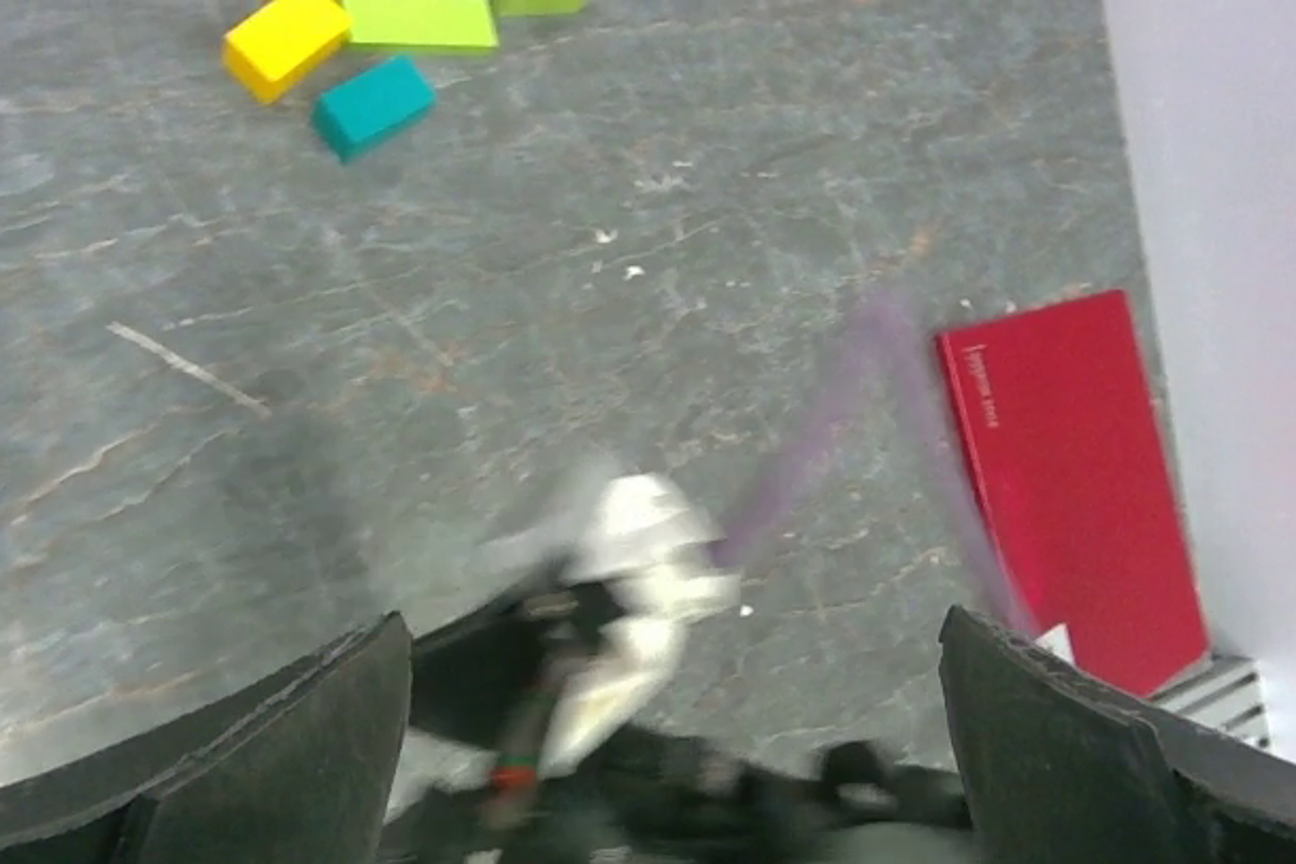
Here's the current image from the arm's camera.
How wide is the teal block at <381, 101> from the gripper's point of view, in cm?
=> 3.0 cm, roughly.
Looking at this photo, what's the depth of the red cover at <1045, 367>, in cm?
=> 68.9 cm, roughly.
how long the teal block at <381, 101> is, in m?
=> Maybe 0.055 m.
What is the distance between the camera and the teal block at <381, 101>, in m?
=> I'd say 0.424 m.
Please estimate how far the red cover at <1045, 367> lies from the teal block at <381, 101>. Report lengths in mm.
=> Approximately 494 mm.
